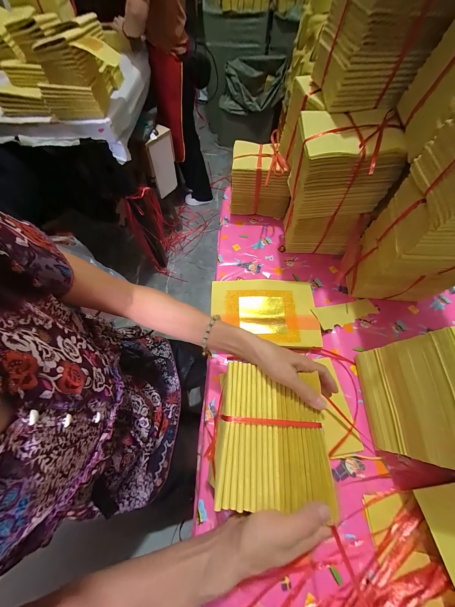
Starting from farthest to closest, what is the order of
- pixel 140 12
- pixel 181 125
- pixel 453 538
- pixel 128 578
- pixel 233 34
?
pixel 233 34
pixel 181 125
pixel 140 12
pixel 453 538
pixel 128 578

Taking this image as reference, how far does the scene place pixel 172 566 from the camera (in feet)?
0.726

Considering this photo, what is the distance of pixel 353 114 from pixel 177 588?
27.31 inches

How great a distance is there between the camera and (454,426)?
0.800ft

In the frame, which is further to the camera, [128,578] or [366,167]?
[366,167]

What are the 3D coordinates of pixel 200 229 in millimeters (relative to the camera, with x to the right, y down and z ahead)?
(-207, -566, 1572)

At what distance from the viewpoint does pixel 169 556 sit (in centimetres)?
23.1

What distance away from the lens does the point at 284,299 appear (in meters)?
0.464

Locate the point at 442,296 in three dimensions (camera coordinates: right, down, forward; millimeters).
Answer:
(515, -18, 491)

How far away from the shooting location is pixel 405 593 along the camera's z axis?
0.276 metres

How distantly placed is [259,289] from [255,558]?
0.393 m

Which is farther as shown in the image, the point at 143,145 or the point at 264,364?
the point at 143,145

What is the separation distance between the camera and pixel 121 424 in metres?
0.391

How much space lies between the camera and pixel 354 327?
457 millimetres

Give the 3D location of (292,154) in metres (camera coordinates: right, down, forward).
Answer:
(0.150, -0.343, 0.470)

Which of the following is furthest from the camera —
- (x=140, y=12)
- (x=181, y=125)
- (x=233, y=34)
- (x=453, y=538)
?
(x=233, y=34)

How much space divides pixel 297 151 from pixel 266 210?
152 millimetres

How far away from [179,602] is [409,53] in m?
0.732

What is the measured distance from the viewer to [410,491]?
32.1 centimetres

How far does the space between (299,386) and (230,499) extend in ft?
0.491

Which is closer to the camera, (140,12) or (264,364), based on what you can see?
(264,364)

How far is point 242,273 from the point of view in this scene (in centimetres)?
52.1

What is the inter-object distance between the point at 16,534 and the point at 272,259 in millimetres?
570
